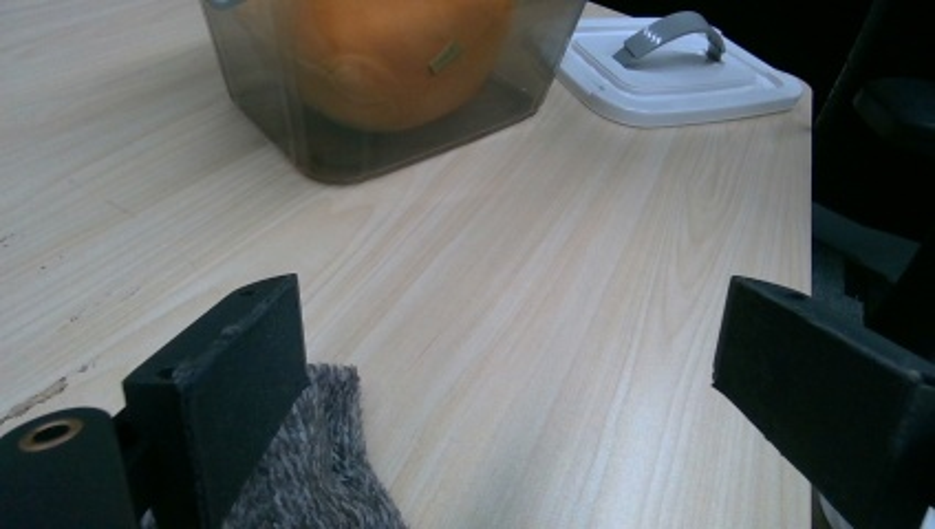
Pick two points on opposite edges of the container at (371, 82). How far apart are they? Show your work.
Actual size ≈ 20.8 cm
Opposite edges: (228, 91), (545, 91)
Size in the image = 545 - 228 = 317 px
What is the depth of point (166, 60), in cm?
32.6
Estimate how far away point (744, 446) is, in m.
0.199
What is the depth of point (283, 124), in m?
0.253
